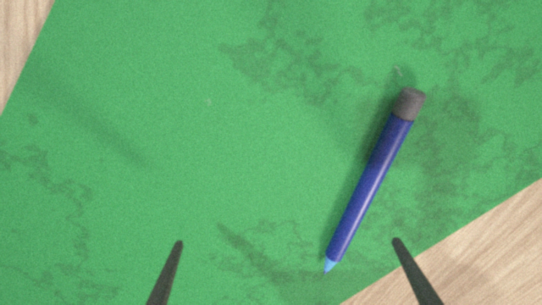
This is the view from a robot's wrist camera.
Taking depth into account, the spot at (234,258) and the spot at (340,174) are 88 mm apart.
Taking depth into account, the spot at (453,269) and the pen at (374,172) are 121 mm apart.
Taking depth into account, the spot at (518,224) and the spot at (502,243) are 17 mm apart.
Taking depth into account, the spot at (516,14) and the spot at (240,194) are 145 mm apart.
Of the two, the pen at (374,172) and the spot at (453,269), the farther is the spot at (453,269).
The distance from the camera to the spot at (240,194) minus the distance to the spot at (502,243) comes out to -33 mm.
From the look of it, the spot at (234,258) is 194 mm from the camera.
